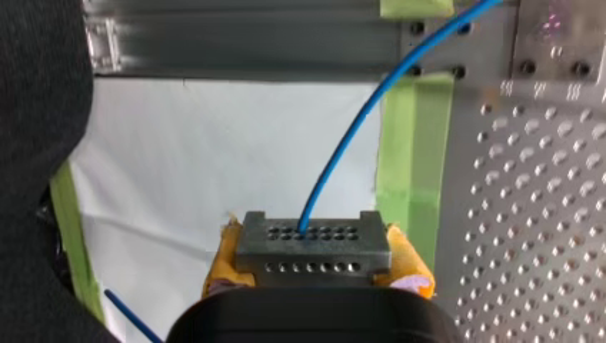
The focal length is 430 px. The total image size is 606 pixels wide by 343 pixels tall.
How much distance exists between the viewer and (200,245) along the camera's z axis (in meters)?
0.47

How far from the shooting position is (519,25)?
274 millimetres

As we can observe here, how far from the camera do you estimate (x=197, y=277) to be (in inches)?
19.00

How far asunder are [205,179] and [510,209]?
27.5 centimetres

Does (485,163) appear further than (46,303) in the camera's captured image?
No

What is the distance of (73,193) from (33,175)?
63 mm

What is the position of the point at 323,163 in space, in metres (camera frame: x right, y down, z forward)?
(0.016, -0.017, 0.365)

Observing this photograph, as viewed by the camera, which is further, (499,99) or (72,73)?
(72,73)

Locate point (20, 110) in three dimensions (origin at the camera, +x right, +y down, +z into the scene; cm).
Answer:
(-26.1, -6.7, 39.7)

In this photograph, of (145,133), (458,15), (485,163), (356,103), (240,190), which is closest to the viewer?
(458,15)

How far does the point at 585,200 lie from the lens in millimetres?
293

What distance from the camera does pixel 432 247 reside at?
0.35m

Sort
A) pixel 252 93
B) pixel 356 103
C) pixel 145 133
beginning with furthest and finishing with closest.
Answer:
pixel 145 133, pixel 252 93, pixel 356 103

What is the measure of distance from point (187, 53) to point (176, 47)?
0.53 inches

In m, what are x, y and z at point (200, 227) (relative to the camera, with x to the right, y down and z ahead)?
(-0.110, 0.047, 0.456)

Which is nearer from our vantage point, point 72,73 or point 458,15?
point 458,15

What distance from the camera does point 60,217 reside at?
546mm

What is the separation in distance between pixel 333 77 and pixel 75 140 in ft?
1.02

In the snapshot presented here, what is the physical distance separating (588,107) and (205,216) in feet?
1.13

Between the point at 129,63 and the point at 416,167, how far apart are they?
29.6 centimetres

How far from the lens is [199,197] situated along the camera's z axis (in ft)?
1.45

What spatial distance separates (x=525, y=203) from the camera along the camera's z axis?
309 mm

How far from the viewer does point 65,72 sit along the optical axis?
41.7cm
